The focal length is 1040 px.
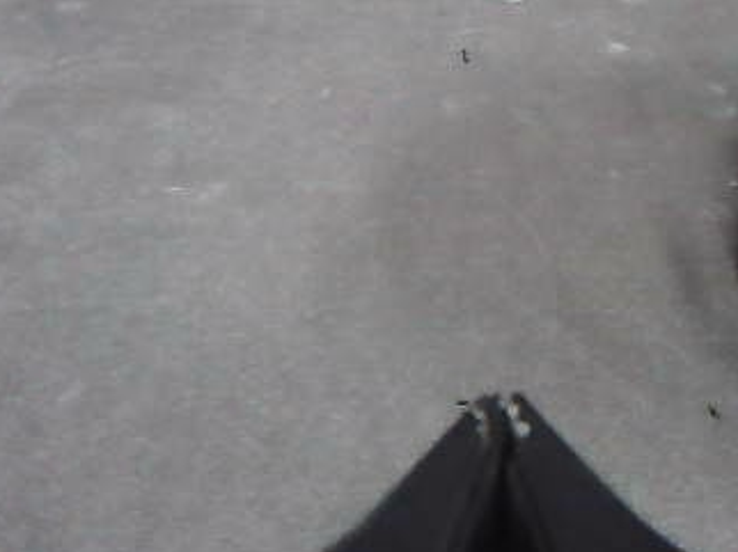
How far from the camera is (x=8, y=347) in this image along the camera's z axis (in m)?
0.341

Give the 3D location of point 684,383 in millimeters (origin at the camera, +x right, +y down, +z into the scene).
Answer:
(94, 33, 306)

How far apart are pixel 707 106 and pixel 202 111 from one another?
0.224 m

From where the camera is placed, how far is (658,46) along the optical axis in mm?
502

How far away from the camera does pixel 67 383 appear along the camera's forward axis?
32.5 centimetres

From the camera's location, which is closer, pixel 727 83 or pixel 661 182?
pixel 661 182

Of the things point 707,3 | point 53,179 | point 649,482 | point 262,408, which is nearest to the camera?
point 649,482

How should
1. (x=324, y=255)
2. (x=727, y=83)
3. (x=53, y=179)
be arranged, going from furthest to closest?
(x=727, y=83)
(x=53, y=179)
(x=324, y=255)

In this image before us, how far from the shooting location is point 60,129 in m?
0.459

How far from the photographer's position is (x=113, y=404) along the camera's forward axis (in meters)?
0.316

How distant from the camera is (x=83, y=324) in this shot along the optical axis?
1.140 ft

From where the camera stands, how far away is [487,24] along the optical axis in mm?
537

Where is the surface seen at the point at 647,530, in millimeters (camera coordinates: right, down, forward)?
(25, 23, 94)

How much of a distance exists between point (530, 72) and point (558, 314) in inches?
7.40

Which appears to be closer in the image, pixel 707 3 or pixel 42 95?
pixel 42 95

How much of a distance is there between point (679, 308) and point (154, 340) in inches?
6.63

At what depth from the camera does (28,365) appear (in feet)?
1.093

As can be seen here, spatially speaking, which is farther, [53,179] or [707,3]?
[707,3]

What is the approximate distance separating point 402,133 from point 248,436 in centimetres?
18.3

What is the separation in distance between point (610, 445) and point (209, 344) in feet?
0.421

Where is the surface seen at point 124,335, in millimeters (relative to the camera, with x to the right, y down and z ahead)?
(-76, 18, 342)

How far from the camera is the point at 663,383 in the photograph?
30.6 cm

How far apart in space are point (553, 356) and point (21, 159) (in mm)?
240
